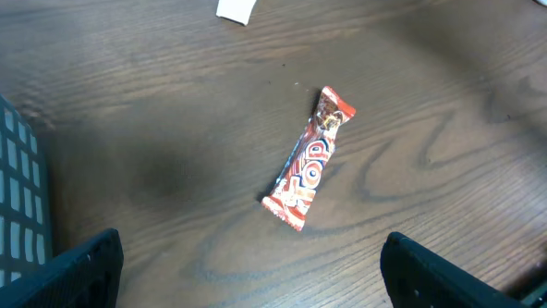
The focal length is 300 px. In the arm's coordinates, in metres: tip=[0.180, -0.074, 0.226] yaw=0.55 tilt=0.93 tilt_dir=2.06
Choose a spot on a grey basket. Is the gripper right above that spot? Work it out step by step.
Grey basket: at (4, 237)
Where the gripper would land: (232, 279)
Gap right in the image ≈ -0.159 m
Gap up in the image ≈ 0.020 m
Image right, in the arm's axes = (cos(yaw), sin(yaw)) = (cos(0.55), sin(0.55)) = (0.853, 0.523)
Image up, in the arm's axes = (-sin(yaw), cos(yaw)) = (-0.523, 0.853)
Move = gap right × image right + gap up × image up = -0.159 × (0.853, 0.523) + 0.020 × (-0.523, 0.853) = (-0.146, -0.066) m
Goal = tip + move = (0.180, -0.074) + (-0.146, -0.066) = (0.034, -0.140) m
Distance to move = √((-0.146)² + (-0.066)²) = 0.160 m
Lined up (within 0.02 m)? 0.160 ≥ 0.02, so no
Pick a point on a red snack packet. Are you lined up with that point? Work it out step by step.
Red snack packet: at (289, 200)
Where the gripper would land: (232, 279)
Gap right in the image ≈ 0.062 m
Gap up in the image ≈ 0.083 m
Image right, in the arm's axes = (cos(yaw), sin(yaw)) = (cos(0.55), sin(0.55)) = (0.853, 0.523)
Image up, in the arm's axes = (-sin(yaw), cos(yaw)) = (-0.523, 0.853)
Move = gap right × image right + gap up × image up = 0.062 × (0.853, 0.523) + 0.083 × (-0.523, 0.853) = (0.009, 0.103) m
Goal = tip + move = (0.180, -0.074) + (0.009, 0.103) = (0.189, 0.029) m
Distance to move = √(0.009² + 0.103²) = 0.103 m
Lined up (within 0.02 m)? 0.103 ≥ 0.02, so no
